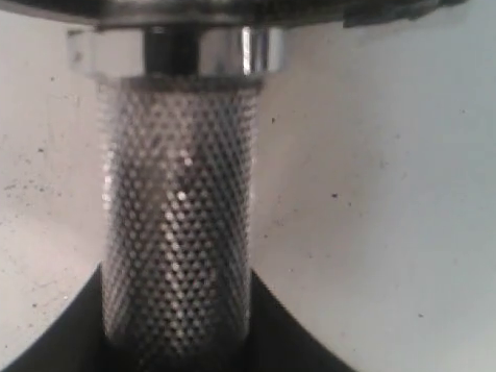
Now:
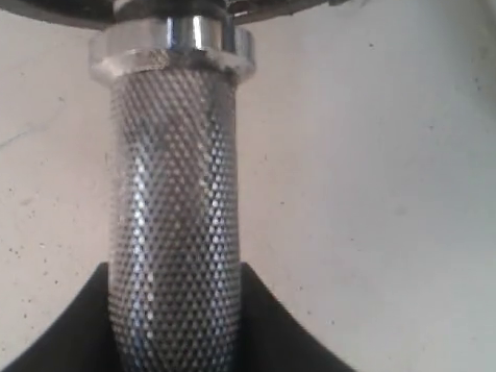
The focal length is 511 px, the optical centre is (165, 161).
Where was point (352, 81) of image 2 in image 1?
out of view
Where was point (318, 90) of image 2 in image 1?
out of view
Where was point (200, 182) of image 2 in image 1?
moved
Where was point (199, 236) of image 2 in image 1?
moved
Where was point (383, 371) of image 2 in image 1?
[349, 174]
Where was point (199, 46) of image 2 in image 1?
moved
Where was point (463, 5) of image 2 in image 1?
out of view
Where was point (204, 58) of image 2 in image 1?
moved
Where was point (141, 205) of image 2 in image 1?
moved
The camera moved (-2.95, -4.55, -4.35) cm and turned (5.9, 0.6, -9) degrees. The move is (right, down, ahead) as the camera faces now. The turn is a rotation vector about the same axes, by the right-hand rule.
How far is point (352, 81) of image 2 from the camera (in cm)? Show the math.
Match in image 1: out of view, so can't triangulate
Depth: about 15.9 cm
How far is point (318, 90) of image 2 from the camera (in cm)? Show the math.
Match in image 1: out of view, so can't triangulate
Depth: about 16.0 cm
